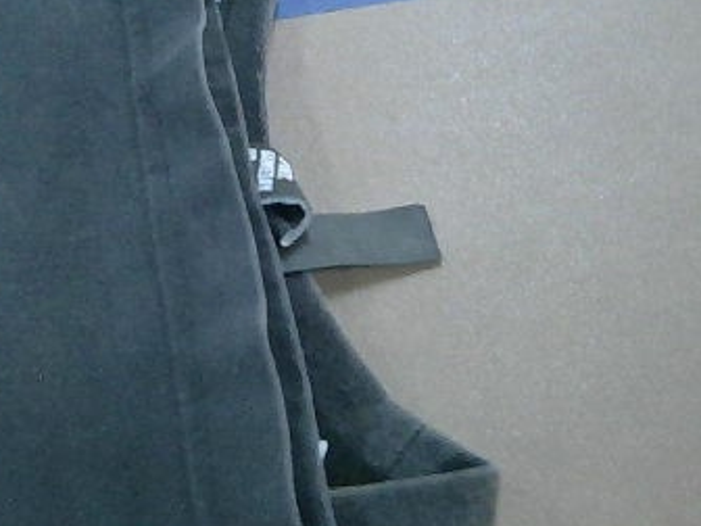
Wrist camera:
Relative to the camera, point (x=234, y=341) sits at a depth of 19.4 centimetres.
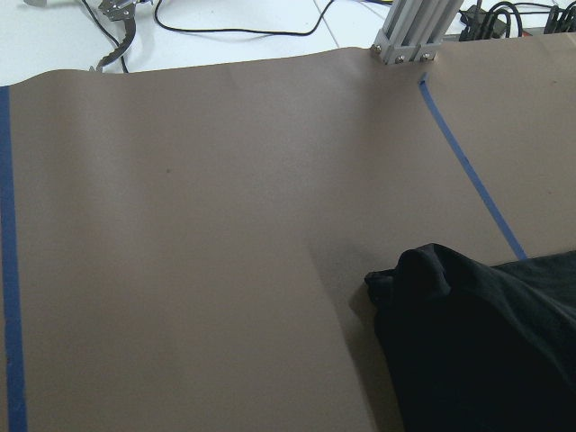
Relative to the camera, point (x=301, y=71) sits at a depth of 43.4 centimetres.
